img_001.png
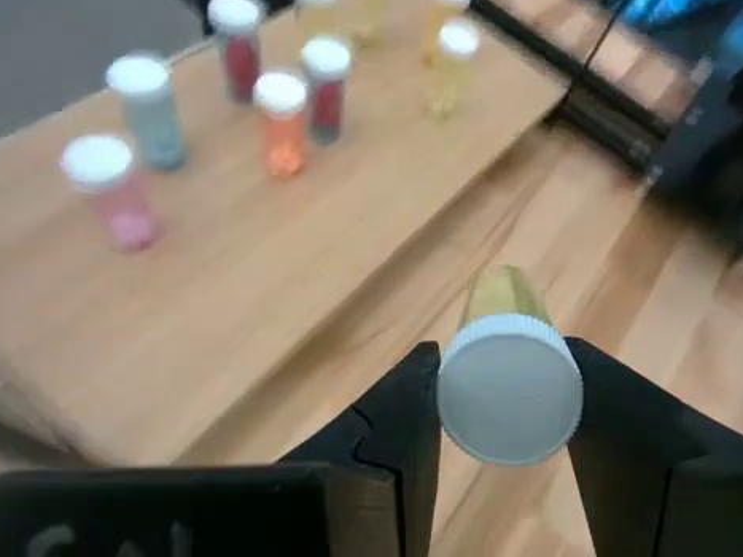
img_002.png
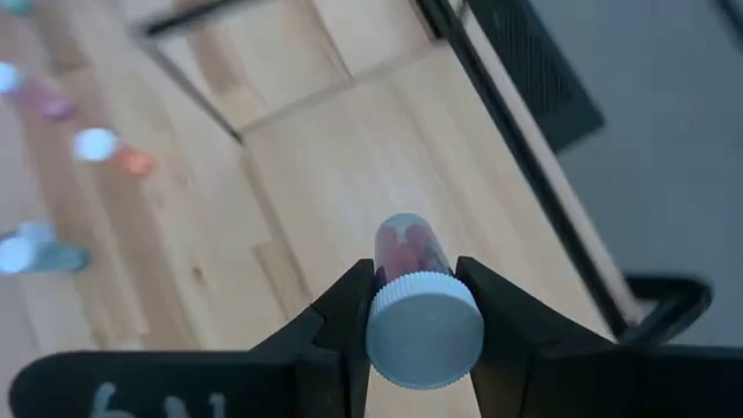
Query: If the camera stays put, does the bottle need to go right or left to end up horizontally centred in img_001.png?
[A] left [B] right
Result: B
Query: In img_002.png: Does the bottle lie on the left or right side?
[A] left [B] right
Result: A
